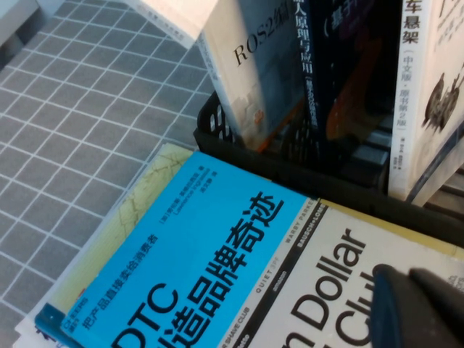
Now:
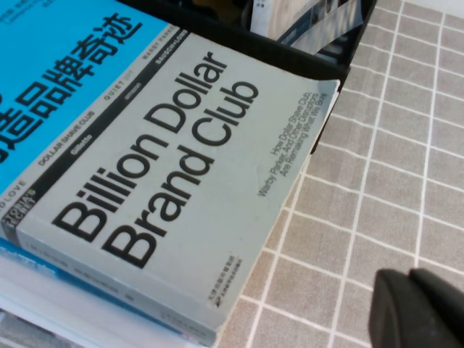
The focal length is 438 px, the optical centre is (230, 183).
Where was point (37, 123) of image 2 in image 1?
[206, 323]
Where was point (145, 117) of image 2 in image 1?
[292, 312]
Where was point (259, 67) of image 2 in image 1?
[399, 243]
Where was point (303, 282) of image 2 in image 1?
out of view
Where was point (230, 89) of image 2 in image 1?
[370, 274]
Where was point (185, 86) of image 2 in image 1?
[326, 273]
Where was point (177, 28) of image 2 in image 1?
[315, 203]
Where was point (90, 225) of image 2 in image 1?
out of view
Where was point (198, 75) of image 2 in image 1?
[337, 257]
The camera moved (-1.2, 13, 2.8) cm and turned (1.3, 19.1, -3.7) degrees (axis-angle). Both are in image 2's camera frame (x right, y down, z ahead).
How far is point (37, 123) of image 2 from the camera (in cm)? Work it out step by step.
Match in image 1: (206, 323)
Lens distortion: small
Without the rotation = (206, 323) rotated by (-1.3, -19.1, 3.7) degrees = (40, 339)
Shift in y = 339 - 123 = 216 px
Pixels from centre = 339 - 183 = 156 px
Depth = (focal length × move down - pixels from centre × move ahead) / shift = (438 × 13 - 156 × 2.8) / 216 = (5694 - 436.8) / 216 = 5257.2 / 216 = 24.3 cm
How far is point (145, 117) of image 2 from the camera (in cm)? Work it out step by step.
Match in image 1: (292, 312)
Lens distortion: small
Without the rotation = (292, 312) rotated by (-1.3, -19.1, 3.7) degrees = (135, 324)
Shift in y = 324 - 117 = 207 px
Pixels from centre = 324 - 183 = 141 px
Depth = (focal length × move down - pixels from centre × move ahead) / shift = (438 × 13 - 141 × 2.8) / 207 = (5694 - 394.8) / 207 = 5299.2 / 207 = 25.6 cm
